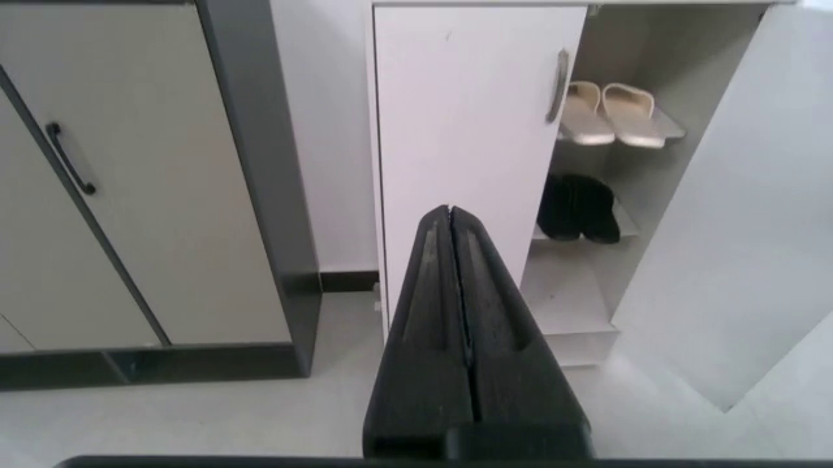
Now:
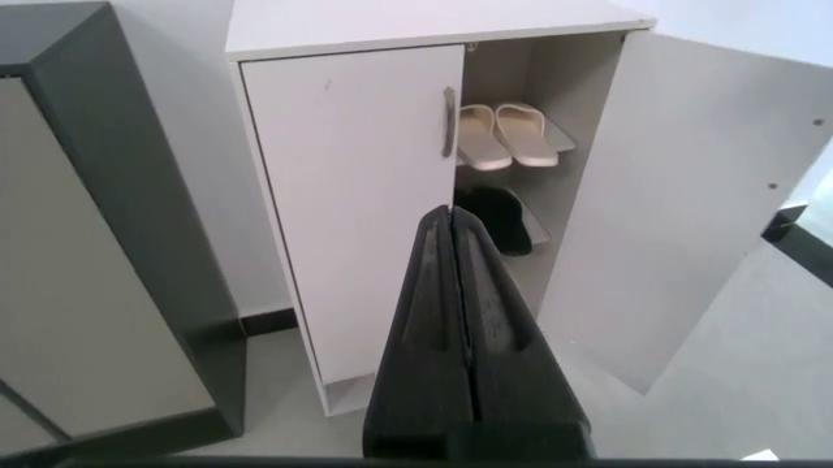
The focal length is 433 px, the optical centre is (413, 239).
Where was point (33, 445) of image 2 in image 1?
[141, 344]
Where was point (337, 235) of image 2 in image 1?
[431, 190]
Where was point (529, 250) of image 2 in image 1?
[617, 240]
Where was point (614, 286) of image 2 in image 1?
[708, 286]
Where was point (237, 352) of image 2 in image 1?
[314, 304]
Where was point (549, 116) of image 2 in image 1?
[659, 102]
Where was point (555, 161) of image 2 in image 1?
[661, 144]
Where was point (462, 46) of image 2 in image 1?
[585, 7]
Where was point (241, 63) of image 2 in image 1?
[375, 6]
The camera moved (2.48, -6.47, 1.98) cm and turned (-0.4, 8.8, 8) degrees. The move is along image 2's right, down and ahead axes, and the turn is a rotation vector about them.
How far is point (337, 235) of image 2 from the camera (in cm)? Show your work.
In image 1: (431, 190)
Lens distortion: small
With the camera's turn undone = (431, 190) rotated by (0.4, -8.8, -8) degrees = (357, 189)
Parallax in y = 189 - 235 = -46 px
Pixels from centre = 189 - 239 = -50 px
Depth = (focal length * move down - pixels from centre * move ahead) / parallax = (433 * (-6.47) - (-50) * 1.98) / (-46) = (-2801.51 - (-99)) / (-46) = -2702.51 / (-46) = 58.8 cm
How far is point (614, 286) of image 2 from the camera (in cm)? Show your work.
In image 1: (708, 286)
Lens distortion: small
With the camera's turn undone = (708, 286) rotated by (0.4, -8.8, -8) degrees = (622, 246)
Parallax in y = 246 - 286 = -40 px
Pixels from centre = 246 - 239 = 7 px
Depth = (focal length * move down - pixels from centre * move ahead) / parallax = (433 * (-6.47) - 7 * 1.98) / (-40) = (-2801.51 - 13.86) / (-40) = -2815.37 / (-40) = 70.4 cm
